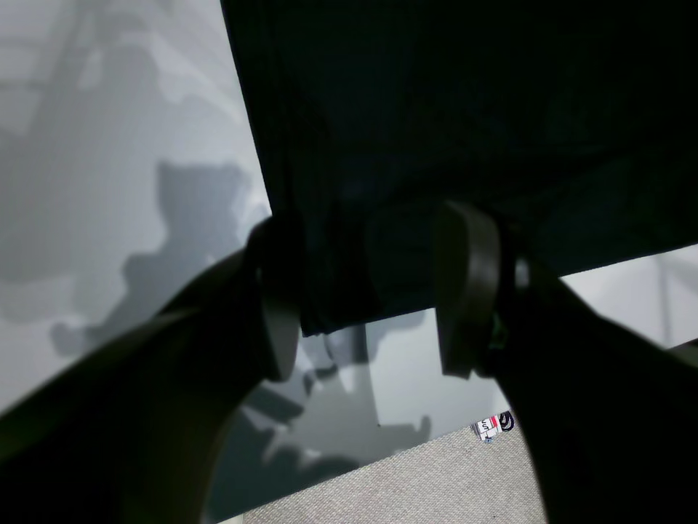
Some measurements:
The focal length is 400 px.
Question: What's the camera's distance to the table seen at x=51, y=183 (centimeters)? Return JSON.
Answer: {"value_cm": 20.6}

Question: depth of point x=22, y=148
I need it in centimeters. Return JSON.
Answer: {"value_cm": 20.5}

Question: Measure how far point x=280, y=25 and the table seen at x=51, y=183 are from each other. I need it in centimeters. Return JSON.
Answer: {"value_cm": 14.2}

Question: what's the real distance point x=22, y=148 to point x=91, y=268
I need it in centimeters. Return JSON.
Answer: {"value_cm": 6.7}

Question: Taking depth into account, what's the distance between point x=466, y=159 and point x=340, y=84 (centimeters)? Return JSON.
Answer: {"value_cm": 8.3}

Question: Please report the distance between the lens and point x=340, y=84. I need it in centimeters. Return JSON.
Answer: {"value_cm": 22.0}

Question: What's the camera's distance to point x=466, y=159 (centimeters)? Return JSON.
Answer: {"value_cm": 22.9}

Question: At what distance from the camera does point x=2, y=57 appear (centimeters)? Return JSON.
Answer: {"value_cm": 20.5}

